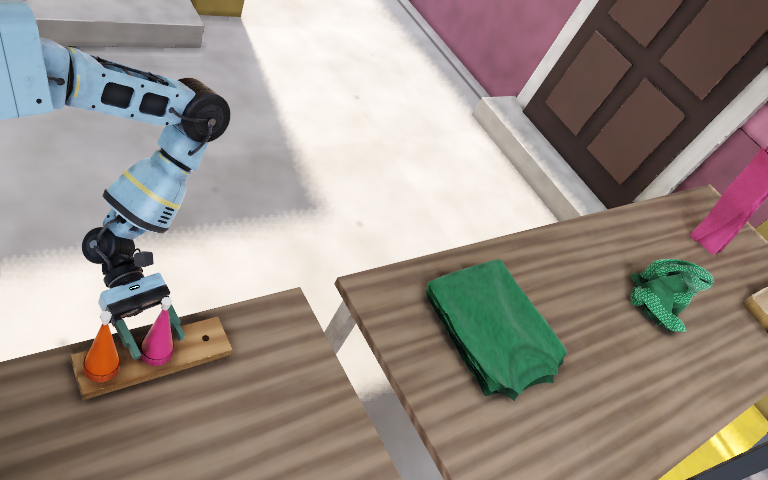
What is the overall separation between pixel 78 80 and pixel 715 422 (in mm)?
1688

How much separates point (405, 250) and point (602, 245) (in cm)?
101.1

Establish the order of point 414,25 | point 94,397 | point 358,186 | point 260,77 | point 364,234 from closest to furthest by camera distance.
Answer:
point 94,397
point 364,234
point 358,186
point 260,77
point 414,25

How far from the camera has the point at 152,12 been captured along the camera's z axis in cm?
290.7

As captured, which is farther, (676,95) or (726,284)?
(676,95)

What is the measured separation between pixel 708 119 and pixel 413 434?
206.5 centimetres

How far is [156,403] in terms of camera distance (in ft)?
3.479

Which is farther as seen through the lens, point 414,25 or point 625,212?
point 414,25

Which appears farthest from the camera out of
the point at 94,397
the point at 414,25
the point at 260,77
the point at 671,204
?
the point at 414,25

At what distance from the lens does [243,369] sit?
45.89 inches

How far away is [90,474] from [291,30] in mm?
3080

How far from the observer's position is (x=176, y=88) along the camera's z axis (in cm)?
100.6

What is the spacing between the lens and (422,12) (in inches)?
171.05

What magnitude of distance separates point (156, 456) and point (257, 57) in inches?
104.20

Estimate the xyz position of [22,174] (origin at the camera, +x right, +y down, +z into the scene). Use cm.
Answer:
(-135.5, -24.6, 220.2)

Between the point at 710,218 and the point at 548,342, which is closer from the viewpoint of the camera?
the point at 548,342

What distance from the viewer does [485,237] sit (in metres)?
2.997

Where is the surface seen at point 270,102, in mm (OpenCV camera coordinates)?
(-586, -710, 3035)

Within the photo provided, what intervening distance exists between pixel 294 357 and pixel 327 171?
5.699ft

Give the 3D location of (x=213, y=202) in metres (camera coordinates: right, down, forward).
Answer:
(-0.716, -0.157, 2.466)

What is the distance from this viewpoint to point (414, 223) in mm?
2860

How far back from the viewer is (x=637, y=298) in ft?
5.732

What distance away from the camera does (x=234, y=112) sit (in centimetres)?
287.9
